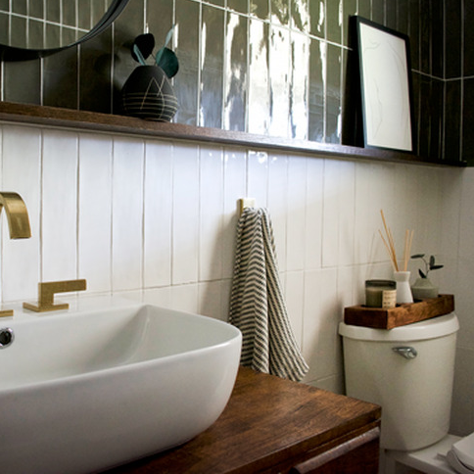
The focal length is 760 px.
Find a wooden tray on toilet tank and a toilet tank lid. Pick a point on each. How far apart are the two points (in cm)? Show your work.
Wooden tray on toilet tank: pixel (399, 312), depth ~ 202.3 cm
Toilet tank lid: pixel (403, 330), depth ~ 200.6 cm
Gap across the image ~ 4.5 cm
Depth gap = 202.3 - 200.6 = 1.7 cm
Distance = sqrt(gap across the image**2 + depth gap**2) = sqrt(4.5**2 + 1.7**2) = 4.8 cm
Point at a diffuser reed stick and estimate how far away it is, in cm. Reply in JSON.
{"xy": [393, 245], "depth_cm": 230.7}
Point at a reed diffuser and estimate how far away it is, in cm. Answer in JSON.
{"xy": [398, 268], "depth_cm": 228.8}
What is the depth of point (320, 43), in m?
2.06
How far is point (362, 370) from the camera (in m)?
2.04
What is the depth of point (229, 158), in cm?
181.8
